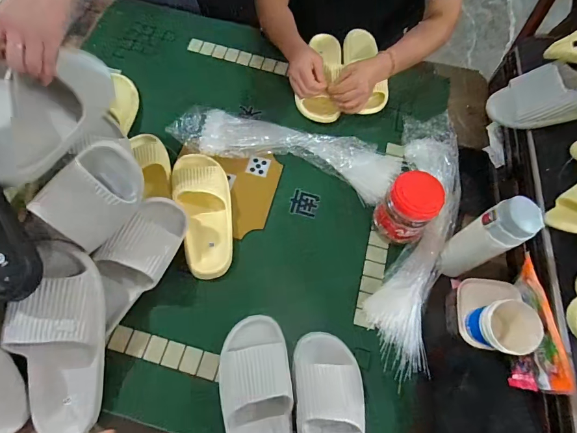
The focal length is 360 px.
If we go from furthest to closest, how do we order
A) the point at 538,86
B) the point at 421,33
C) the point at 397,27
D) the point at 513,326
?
1. the point at 397,27
2. the point at 421,33
3. the point at 538,86
4. the point at 513,326

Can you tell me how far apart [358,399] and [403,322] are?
0.145 metres

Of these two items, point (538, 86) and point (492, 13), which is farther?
point (492, 13)

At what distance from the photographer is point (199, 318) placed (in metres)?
0.639

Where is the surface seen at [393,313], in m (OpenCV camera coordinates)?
(0.181, 0.168, 0.630)

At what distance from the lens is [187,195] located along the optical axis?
2.210 feet

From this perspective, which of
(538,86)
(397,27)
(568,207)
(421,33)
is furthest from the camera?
(397,27)

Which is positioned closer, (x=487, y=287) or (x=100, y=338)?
(x=100, y=338)

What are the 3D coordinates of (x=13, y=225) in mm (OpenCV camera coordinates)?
(-355, 11, 471)

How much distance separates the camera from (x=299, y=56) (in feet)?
2.519

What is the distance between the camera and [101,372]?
55.4cm

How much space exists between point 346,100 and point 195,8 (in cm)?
58.4

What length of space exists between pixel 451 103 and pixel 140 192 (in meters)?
0.747

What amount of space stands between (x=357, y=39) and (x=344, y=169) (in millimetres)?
370

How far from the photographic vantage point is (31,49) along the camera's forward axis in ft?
1.552

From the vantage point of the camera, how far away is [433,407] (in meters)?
0.581

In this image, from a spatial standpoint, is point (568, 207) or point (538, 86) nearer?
point (568, 207)

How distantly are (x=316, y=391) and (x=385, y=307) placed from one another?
18.2cm

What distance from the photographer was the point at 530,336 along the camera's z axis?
510 mm

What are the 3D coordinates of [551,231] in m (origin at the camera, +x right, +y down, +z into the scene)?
(0.447, 0.025, 0.620)

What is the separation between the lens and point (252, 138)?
75.4 cm

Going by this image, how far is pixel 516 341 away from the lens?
52.8 centimetres

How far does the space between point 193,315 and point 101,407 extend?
0.187m
